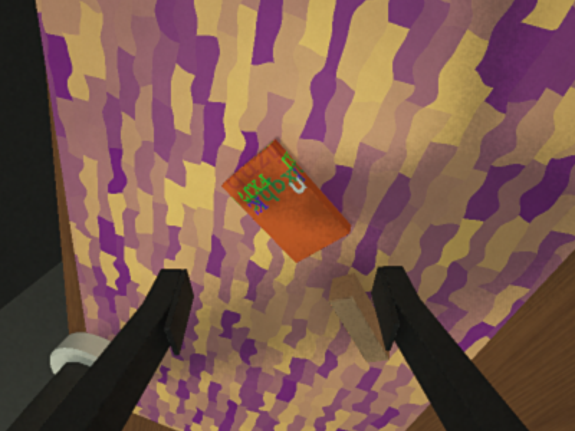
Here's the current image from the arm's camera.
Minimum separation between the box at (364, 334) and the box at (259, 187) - 2.6 centimetres
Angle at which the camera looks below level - 54 degrees
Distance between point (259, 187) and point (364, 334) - 10.9 centimetres
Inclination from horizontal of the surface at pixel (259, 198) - 0 degrees
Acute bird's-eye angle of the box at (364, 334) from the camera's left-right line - 60 degrees
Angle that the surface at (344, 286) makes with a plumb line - 0 degrees
